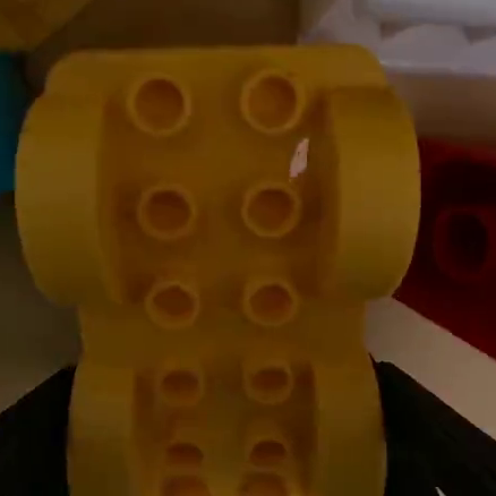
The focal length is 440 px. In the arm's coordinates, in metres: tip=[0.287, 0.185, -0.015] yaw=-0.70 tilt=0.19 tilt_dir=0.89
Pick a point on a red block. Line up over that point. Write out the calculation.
Red block: pixel (492, 275)
Spot straight below the gripper: (228, 388)
Offset right in the picture ≈ 0.042 m
Offset up in the picture ≈ 0.032 m
Picture right, in the arm's axes = (cos(yaw), sin(yaw)) = (cos(-0.70), sin(-0.70)) = (0.765, -0.644)
Picture up, in the arm's axes = (-sin(yaw), cos(yaw)) = (0.644, 0.765)
Move = offset right × picture right + offset up × picture up = 0.042 × (0.765, -0.644) + 0.032 × (0.644, 0.765) = (0.053, -0.003) m
Goal = tip + move = (0.287, 0.185) + (0.053, -0.003) = (0.340, 0.182) m
Length of the move = √(0.053² + (-0.003)²) = 0.053 m
Lined up before moving (within 0.02 m)? 0.053 ≥ 0.02, so no
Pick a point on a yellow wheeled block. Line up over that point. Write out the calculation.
Yellow wheeled block: pixel (220, 201)
Spot straight below the gripper: (228, 388)
Offset right in the picture ≈ -0.002 m
Offset up in the picture ≈ 0.044 m
Picture right, in the arm's axes = (cos(yaw), sin(yaw)) = (cos(-0.70), sin(-0.70)) = (0.765, -0.644)
Picture up, in the arm's axes = (-sin(yaw), cos(yaw)) = (0.644, 0.765)
Move = offset right × picture right + offset up × picture up = -0.002 × (0.765, -0.644) + 0.044 × (0.644, 0.765) = (0.027, 0.035) m
Goal = tip + move = (0.287, 0.185) + (0.027, 0.035) = (0.314, 0.220) m
Length of the move = √(0.027² + 0.035²) = 0.044 m
Lined up before moving (within 0.02 m)? 0.044 ≥ 0.02, so no
